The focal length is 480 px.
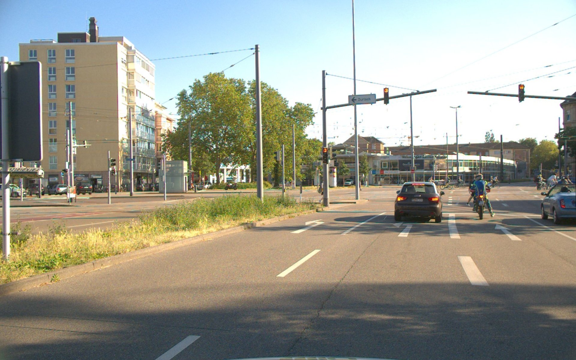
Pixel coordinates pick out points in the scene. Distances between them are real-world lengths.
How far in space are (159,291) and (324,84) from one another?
21971 millimetres

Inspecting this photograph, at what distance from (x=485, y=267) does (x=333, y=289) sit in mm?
3327

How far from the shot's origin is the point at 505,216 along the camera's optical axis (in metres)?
20.0

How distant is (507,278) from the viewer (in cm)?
756

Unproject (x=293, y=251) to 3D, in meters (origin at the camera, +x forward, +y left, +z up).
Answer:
(10.08, -0.03, -1.48)

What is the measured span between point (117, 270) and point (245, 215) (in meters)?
10.8

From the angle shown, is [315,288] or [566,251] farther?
[566,251]

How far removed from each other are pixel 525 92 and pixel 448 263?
19.4 m

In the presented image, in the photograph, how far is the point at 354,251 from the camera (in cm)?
1007

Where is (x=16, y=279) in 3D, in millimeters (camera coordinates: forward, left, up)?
(6818, 3883, -1370)

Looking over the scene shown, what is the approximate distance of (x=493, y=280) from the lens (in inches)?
293

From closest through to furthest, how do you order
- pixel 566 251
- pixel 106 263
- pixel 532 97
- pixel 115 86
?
pixel 106 263
pixel 566 251
pixel 532 97
pixel 115 86

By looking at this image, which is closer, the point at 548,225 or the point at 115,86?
the point at 548,225

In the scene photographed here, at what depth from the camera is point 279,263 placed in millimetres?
8663

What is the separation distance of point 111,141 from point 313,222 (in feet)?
223

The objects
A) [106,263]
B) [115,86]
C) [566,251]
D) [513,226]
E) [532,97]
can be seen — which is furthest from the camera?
[115,86]

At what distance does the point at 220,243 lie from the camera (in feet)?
37.4

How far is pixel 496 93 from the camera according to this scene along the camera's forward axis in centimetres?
2554

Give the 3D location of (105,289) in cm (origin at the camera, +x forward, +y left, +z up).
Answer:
(661, 256, -147)

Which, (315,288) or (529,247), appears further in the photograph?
(529,247)

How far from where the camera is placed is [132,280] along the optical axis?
7.18m

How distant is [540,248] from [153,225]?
10.1 meters

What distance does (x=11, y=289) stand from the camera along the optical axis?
6246mm
